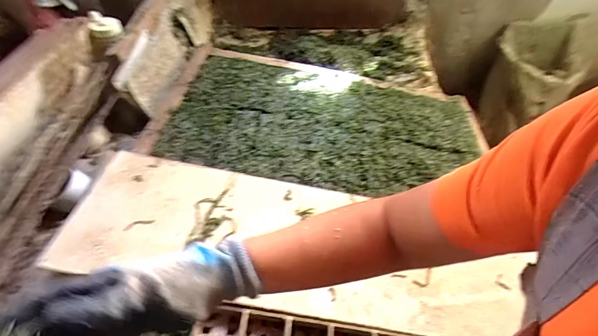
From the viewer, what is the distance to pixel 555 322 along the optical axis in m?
0.239

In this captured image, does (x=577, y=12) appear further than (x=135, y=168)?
Yes

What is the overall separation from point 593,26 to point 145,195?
5.387 ft

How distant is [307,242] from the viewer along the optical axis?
1.127 ft

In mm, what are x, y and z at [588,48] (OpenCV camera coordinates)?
(1121, -463, 1307)

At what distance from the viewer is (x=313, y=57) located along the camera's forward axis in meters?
1.123

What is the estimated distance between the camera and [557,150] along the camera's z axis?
8.65 inches

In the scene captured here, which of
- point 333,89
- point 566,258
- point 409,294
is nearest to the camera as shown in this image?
point 566,258

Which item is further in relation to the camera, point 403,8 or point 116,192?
point 403,8

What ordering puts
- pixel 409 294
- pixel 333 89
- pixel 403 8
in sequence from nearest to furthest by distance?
pixel 409 294
pixel 333 89
pixel 403 8

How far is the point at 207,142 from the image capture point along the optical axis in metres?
0.675

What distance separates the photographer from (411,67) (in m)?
1.263

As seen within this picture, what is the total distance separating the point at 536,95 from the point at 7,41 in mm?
2145

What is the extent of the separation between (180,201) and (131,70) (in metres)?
0.387

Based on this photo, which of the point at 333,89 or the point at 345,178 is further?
the point at 333,89

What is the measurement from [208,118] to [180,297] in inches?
20.17

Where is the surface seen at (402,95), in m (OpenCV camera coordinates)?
(0.288, -0.203, 0.944)

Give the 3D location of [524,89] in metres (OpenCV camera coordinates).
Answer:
(0.924, -0.323, 1.382)

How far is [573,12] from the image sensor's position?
1.431m

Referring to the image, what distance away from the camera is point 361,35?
1477 mm

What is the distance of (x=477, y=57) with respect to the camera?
5.104 ft

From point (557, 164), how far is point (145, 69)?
832 millimetres

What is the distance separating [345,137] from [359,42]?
82.7cm
